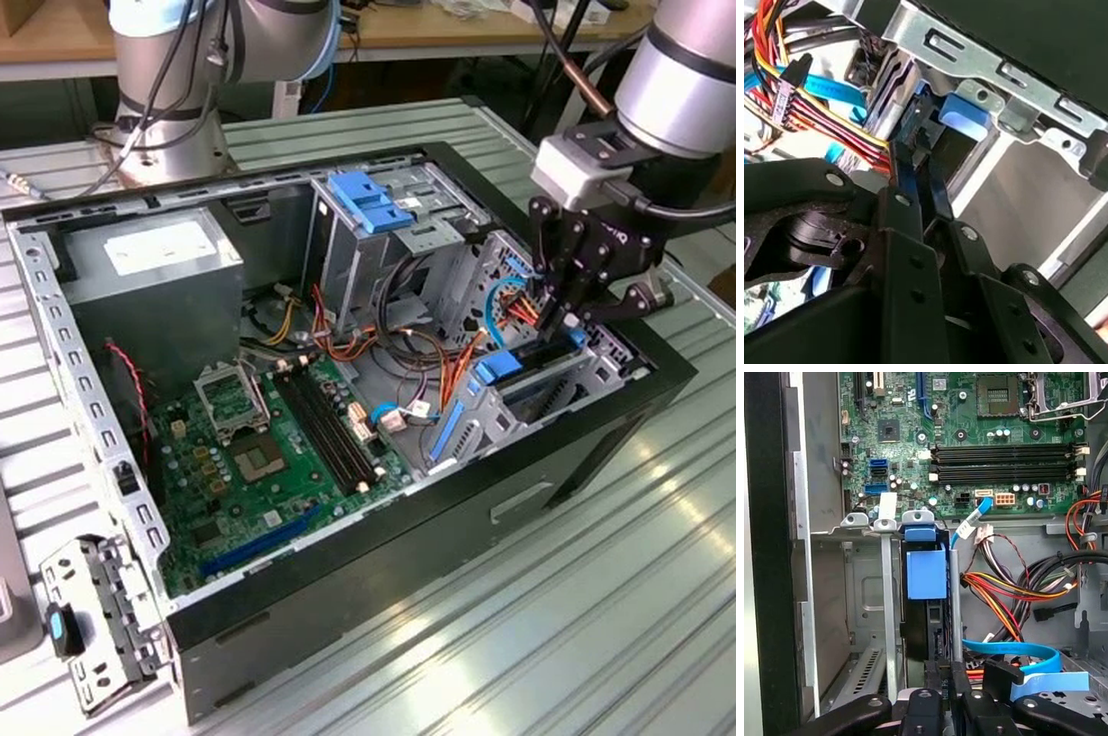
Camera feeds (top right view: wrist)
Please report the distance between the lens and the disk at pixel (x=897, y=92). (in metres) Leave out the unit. 0.179
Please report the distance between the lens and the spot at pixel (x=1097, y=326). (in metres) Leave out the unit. 0.419
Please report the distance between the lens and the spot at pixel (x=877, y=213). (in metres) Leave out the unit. 0.113
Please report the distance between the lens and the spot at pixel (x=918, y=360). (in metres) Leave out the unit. 0.069
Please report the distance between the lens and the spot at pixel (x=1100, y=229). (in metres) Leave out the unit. 0.168
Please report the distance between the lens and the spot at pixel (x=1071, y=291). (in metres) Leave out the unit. 0.174
